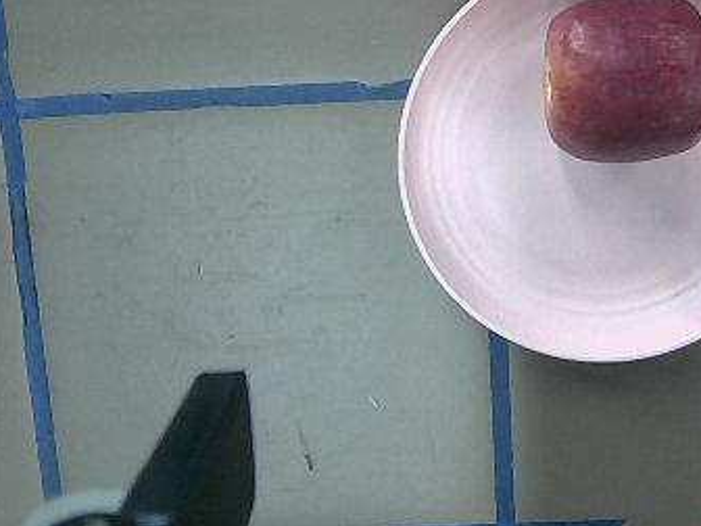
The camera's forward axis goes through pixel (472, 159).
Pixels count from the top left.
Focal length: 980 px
Measured from the camera, what are the coordinates of the apple along x right, y down, z forward? Please use cm. (6.3, -3.0, 39.5)
